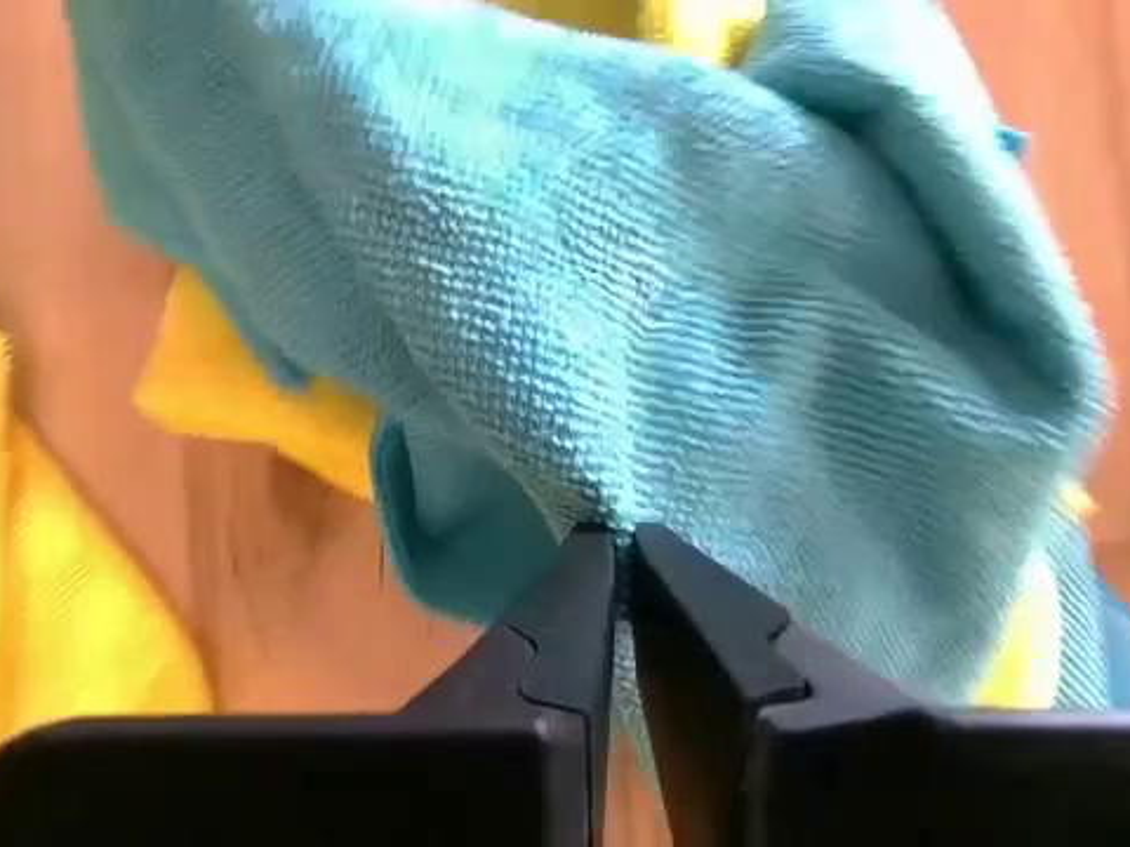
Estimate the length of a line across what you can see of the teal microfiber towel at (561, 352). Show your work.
Real size ≈ 14.4 cm
Edge pixels: (257, 352), (1098, 352)
Size in the image = 1098 − 257 = 841 px
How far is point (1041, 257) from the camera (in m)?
0.107
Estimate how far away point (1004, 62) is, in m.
0.208
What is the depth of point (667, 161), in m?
0.113
